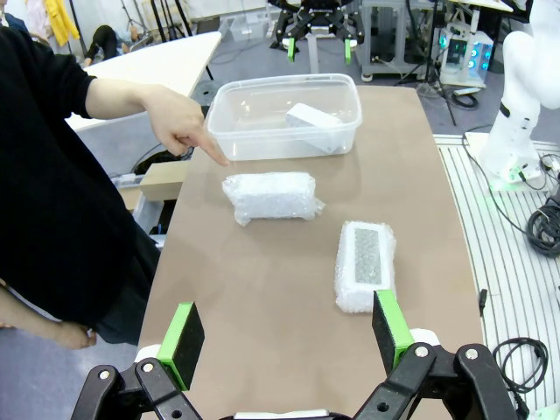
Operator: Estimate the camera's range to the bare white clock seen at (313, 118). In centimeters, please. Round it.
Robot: 68 centimeters.
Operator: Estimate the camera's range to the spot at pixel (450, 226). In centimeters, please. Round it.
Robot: 57 centimeters.
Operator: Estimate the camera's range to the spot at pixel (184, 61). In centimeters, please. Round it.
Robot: 112 centimeters.
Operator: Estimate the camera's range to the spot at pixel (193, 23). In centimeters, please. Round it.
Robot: 363 centimeters.
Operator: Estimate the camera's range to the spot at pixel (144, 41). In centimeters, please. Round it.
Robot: 349 centimeters.
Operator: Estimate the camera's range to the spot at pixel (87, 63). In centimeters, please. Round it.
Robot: 296 centimeters.
